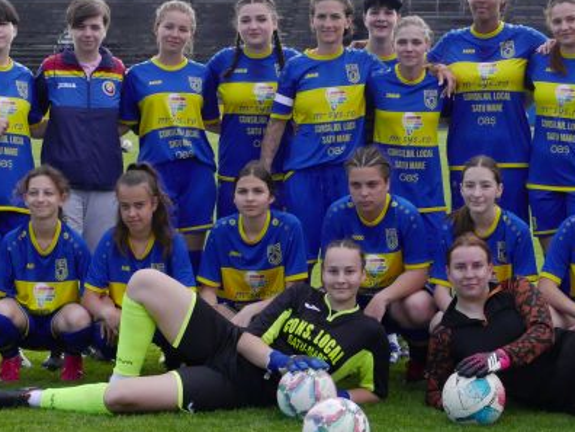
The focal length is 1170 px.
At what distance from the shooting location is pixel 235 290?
17.0ft

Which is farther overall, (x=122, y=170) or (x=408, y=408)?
(x=122, y=170)

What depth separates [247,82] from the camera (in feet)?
18.8

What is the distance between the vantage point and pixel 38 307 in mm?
5131

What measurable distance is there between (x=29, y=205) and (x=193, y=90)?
1050 mm

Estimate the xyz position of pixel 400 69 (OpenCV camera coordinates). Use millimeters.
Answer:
(529, -689, 5467)

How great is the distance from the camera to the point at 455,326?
4.57 meters

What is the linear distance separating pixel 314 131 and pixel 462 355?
1477 mm

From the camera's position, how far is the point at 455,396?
13.9 ft

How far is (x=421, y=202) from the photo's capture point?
5.53 m

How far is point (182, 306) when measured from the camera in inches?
179

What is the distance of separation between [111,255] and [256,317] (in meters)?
0.81

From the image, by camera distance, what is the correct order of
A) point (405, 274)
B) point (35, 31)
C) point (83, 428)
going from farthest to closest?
1. point (35, 31)
2. point (405, 274)
3. point (83, 428)

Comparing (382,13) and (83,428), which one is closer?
(83,428)

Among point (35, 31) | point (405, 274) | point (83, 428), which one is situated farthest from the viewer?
point (35, 31)

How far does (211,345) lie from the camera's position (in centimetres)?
459

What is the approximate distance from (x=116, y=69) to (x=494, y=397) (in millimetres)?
2534

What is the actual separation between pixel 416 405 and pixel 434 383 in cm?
14

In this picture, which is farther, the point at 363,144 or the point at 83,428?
the point at 363,144

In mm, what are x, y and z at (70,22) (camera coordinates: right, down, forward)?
(-1008, -900, 5554)

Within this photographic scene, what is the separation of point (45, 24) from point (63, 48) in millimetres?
36034

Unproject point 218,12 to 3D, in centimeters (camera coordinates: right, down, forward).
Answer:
(-239, -710, 4119)

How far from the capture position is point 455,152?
5646 millimetres
